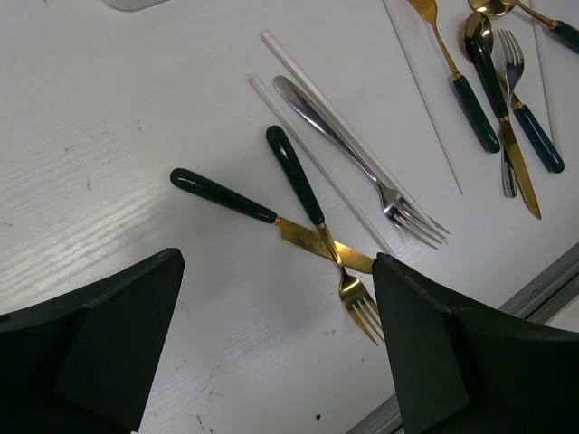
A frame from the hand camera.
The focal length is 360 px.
Which vertical edge of the picture, right or left, is furthest from the dark teal handle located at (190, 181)?
Right.

If the robot kept only the right half of the image, would the dark teal handle still be visible?
No.

